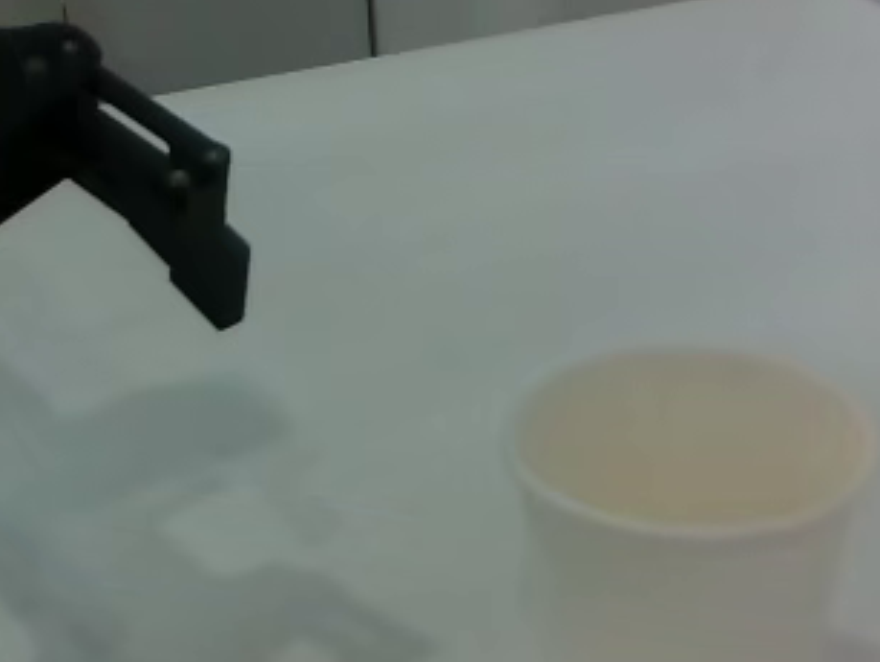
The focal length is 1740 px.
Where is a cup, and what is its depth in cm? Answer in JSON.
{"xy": [697, 571], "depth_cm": 33.6}
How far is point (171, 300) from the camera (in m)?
0.602
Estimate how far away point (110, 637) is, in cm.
44.7
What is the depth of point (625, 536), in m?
0.335
